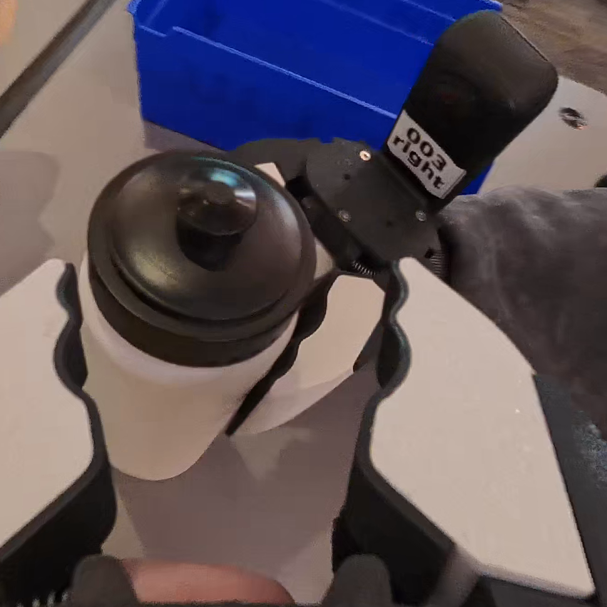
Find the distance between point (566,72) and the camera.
The distance between the lens and point (566,72) is 207.2 cm.
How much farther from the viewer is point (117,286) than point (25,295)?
Taking point (25,295) as the reference, point (117,286) is farther away by 2.2 cm.
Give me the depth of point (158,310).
The distance between the camera and point (158,310) comes out to 12.2 cm.
